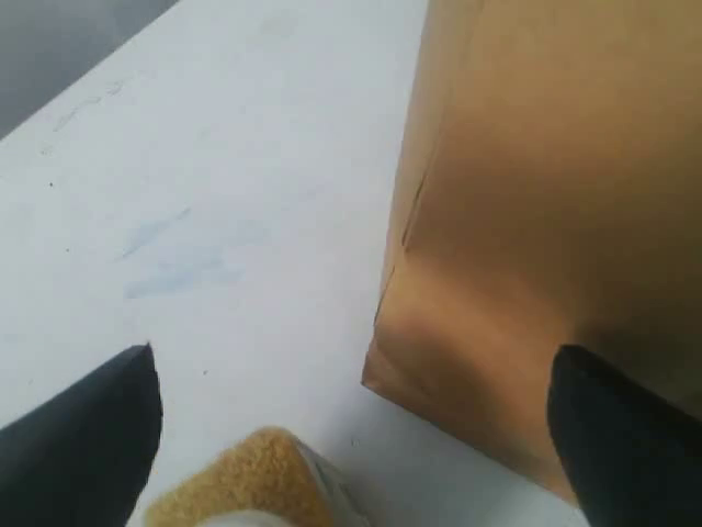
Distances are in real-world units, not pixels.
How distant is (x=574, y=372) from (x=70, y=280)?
0.353 meters

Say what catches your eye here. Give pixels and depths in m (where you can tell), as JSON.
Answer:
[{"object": "bottle", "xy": [252, 483], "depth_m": 0.160}, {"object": "bag", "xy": [548, 220]}]

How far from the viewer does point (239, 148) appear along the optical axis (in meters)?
0.406

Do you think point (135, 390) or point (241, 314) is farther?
point (241, 314)

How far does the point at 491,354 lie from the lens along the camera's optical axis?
16.6cm

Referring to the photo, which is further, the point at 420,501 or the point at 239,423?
the point at 239,423

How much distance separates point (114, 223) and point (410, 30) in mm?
276

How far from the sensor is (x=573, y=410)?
0.108 meters

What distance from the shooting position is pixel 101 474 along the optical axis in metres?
0.094

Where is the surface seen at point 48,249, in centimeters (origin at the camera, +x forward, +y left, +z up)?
(38.5, 21.2, -0.7)

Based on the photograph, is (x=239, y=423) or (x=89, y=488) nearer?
(x=89, y=488)

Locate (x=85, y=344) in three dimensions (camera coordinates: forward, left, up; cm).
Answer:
(34.6, 16.8, -6.7)

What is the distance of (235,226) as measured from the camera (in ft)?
1.218

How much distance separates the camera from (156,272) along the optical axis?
36.2 cm

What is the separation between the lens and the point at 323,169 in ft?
1.262

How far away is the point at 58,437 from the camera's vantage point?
81 mm

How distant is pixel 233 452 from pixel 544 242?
0.115 m

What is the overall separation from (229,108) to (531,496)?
0.335 metres
